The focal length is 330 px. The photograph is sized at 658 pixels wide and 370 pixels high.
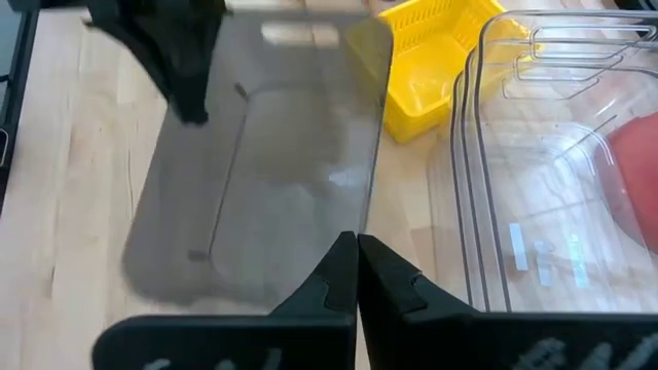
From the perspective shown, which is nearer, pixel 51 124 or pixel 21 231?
pixel 21 231

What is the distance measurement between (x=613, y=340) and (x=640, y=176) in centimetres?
37.5

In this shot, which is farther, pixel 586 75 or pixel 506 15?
pixel 586 75

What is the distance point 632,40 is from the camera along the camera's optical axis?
22.8 centimetres

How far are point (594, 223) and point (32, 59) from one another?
2.064 ft

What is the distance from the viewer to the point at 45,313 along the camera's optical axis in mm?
279

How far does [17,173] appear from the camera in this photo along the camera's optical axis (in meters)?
0.330

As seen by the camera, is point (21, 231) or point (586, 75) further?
point (21, 231)

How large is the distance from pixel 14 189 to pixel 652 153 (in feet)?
2.010

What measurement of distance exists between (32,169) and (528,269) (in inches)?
19.12

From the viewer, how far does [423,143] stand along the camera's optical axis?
1.127ft

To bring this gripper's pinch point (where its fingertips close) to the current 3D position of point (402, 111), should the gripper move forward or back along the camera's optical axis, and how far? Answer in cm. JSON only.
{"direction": "forward", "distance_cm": 18.4}

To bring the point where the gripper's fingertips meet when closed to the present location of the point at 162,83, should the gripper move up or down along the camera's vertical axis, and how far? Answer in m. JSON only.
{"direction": "up", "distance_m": 0.086}

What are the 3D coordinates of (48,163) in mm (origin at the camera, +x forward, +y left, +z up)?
(334, 280, 24)

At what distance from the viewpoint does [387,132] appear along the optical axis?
347 millimetres

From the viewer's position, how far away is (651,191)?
30.1 centimetres

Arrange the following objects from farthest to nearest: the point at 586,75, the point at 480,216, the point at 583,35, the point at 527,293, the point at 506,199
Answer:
the point at 506,199 > the point at 527,293 > the point at 586,75 > the point at 583,35 > the point at 480,216

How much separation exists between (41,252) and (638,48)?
50.6 centimetres

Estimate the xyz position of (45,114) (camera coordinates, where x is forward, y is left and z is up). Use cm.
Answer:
(35.7, 30.3, 7.8)

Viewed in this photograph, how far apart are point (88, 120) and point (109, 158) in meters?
0.057

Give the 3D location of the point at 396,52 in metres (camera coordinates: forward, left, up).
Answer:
(0.378, -0.079, 0.152)

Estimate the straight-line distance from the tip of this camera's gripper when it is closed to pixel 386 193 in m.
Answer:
0.219

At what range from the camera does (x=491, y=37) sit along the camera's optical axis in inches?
8.87

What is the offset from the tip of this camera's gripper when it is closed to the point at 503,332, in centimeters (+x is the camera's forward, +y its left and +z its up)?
(-7.4, -0.8, 0.3)

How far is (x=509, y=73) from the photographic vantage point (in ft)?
0.857

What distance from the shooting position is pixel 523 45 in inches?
9.33

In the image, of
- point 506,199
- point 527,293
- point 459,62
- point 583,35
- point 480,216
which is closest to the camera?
point 480,216
